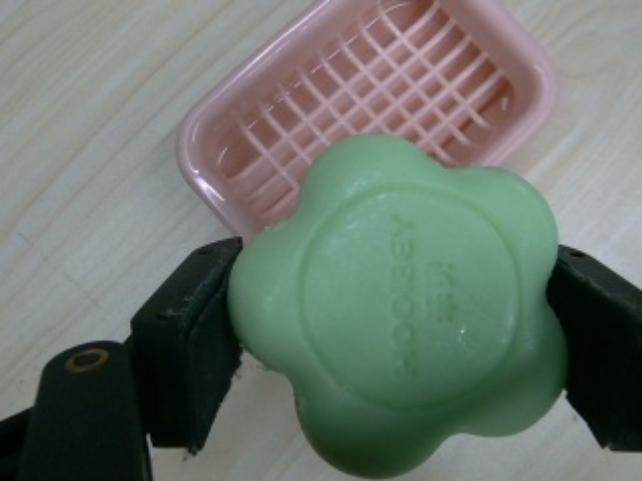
Input: Which way should the gripper drift, left or right, to steer clear of the pink soap dish @ x=426, y=71?
A. right
B. left
Output: B.
Input: Would turning the camera left swing it toward or away from the pink soap dish @ x=426, y=71?
A. away from
B. toward
Output: A.
